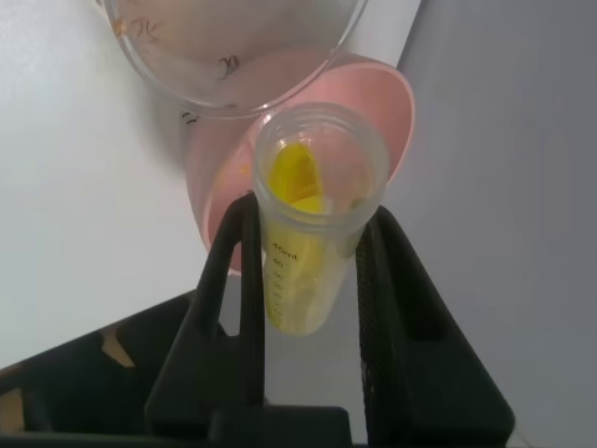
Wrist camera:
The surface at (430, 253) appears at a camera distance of 14.4 in.
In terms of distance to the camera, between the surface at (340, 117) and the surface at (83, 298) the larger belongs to the surface at (83, 298).
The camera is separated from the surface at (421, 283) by 3.6 in.
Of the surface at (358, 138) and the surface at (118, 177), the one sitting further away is the surface at (118, 177).
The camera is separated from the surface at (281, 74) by 7.7 in.
